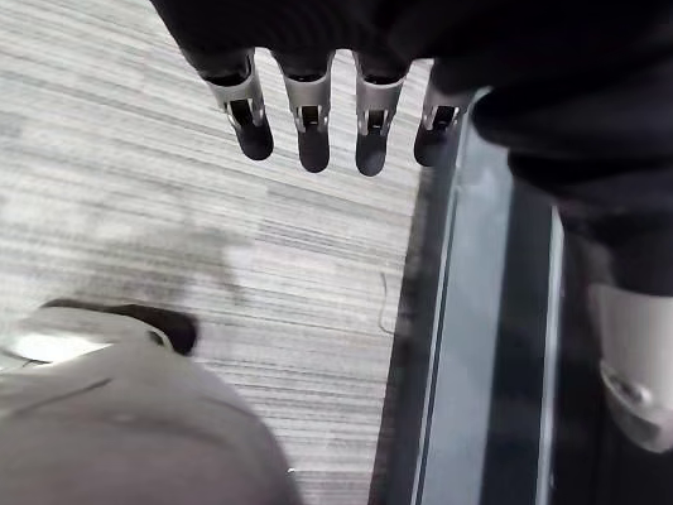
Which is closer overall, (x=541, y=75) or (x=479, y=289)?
(x=541, y=75)

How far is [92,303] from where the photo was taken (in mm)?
542

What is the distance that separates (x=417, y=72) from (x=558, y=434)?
652 mm

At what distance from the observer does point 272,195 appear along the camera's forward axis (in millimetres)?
616

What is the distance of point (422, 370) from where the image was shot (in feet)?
1.756

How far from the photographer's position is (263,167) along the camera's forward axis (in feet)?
2.019

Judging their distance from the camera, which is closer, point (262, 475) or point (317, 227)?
point (262, 475)

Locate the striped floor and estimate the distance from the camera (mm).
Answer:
(133, 169), 566 mm

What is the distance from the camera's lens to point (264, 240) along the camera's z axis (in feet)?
1.997

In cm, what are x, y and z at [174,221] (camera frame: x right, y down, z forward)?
(-23.4, -4.5, 57.6)

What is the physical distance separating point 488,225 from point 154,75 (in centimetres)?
54.1

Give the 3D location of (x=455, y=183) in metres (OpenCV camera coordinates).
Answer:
(0.181, -0.104, 0.574)

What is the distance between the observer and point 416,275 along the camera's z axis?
0.675 m

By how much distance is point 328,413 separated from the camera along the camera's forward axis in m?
0.618

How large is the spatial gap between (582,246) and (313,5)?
7.3cm

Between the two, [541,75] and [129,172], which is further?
[129,172]

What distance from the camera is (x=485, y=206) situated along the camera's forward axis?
1.885ft

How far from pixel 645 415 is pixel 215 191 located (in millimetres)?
578
